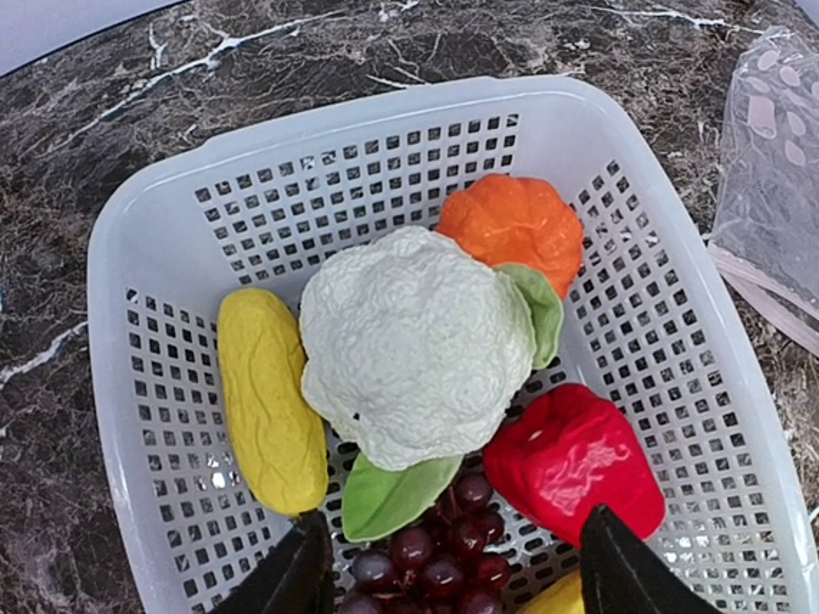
[request] To grab the red pepper at x=571, y=456 from the side while staying clear of the cauliflower, approach from its left or right side, camera's view?
[reply] Right
[request] If I nudge the cauliflower closer to the red pepper at x=571, y=456, which way does it travel in the photo, left or right?
[reply] Right
[request] In top-left-origin pixel coordinates, is the y of the red pepper at x=571, y=456 minus the y of the cauliflower positive or negative?
[reply] Positive
[request] If the photo were read like a map with north at the top, which of the cauliflower or the red pepper at x=571, y=456 would be further north?
[reply] The cauliflower
